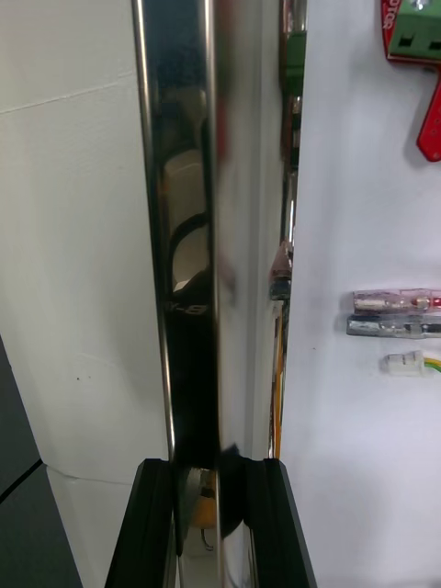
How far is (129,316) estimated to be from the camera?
10.4cm

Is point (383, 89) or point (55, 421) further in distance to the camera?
point (55, 421)

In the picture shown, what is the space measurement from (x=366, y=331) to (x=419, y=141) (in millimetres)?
42

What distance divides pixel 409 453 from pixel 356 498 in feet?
0.078

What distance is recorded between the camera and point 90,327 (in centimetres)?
10.9

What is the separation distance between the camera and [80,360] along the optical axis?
115mm

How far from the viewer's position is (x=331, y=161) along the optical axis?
0.078 meters

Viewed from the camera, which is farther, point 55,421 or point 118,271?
point 55,421

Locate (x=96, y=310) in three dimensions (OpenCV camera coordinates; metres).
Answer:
(-0.034, 0.005, 0.106)

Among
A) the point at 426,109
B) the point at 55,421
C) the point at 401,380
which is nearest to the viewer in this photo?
the point at 426,109

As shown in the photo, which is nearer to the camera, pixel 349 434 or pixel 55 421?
pixel 349 434

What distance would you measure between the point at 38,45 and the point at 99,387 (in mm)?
94

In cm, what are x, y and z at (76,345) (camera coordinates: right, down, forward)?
(-4.2, 1.6, 11.3)

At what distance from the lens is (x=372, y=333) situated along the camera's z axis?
8.6 cm

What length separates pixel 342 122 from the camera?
0.075m

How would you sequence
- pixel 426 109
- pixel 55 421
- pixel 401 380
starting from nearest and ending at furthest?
pixel 426 109 → pixel 401 380 → pixel 55 421

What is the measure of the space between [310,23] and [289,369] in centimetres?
7.9

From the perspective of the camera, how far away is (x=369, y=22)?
68 mm

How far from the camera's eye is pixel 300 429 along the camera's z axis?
10.6cm

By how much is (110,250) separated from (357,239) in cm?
6.2

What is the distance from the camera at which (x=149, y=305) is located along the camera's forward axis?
101 mm

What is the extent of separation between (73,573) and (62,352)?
12.6 cm

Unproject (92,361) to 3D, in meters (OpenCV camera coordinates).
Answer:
(-0.038, 0.021, 0.114)
